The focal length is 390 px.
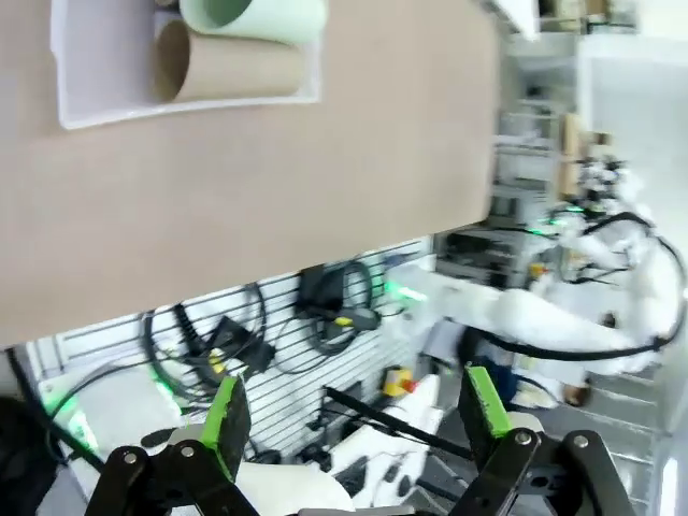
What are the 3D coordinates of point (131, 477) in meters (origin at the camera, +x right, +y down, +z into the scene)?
(-0.056, 0.057, 0.082)

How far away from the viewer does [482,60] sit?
2.821 ft

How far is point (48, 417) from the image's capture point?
41.5cm

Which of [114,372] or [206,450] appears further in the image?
[114,372]

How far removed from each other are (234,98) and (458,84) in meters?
0.60

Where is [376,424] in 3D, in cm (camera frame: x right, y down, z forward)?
(9.1, 44.2, 101.2)

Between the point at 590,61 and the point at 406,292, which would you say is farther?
the point at 590,61

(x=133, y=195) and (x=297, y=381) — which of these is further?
(x=297, y=381)

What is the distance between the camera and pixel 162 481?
3.51 inches

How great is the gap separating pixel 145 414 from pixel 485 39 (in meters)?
1.09

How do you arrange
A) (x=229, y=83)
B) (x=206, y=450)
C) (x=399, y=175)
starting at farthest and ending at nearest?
(x=399, y=175)
(x=229, y=83)
(x=206, y=450)

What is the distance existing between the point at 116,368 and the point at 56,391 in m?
0.10

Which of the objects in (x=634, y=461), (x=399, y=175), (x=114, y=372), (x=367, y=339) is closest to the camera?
(x=114, y=372)

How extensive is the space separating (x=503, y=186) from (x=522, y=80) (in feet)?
4.28

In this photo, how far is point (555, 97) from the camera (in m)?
3.19

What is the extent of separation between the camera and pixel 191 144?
1.293 feet

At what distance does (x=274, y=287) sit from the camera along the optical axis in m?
0.72

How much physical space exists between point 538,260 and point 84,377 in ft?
11.00

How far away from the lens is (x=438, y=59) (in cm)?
70.6

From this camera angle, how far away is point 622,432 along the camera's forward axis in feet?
10.24

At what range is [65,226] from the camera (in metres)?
0.31

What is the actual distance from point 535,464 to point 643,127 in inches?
179.03

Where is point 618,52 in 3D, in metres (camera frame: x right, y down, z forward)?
(2.756, -2.121, 2.786)
